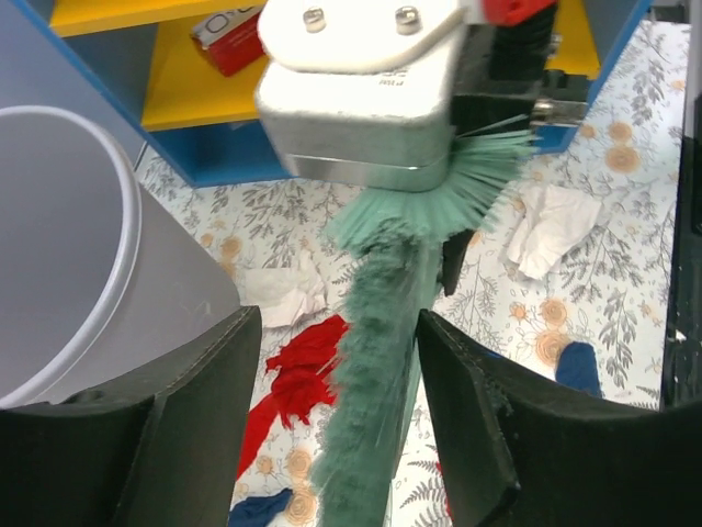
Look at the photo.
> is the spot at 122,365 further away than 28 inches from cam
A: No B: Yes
A
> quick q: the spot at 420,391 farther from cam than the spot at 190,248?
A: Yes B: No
A
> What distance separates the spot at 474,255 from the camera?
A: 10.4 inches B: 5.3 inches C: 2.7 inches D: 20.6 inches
D
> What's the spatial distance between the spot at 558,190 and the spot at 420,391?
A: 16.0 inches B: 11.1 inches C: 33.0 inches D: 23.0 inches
B
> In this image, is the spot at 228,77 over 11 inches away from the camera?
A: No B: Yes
B
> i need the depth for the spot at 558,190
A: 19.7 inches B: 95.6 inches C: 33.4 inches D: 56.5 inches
A
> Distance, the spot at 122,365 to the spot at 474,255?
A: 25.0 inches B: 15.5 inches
B
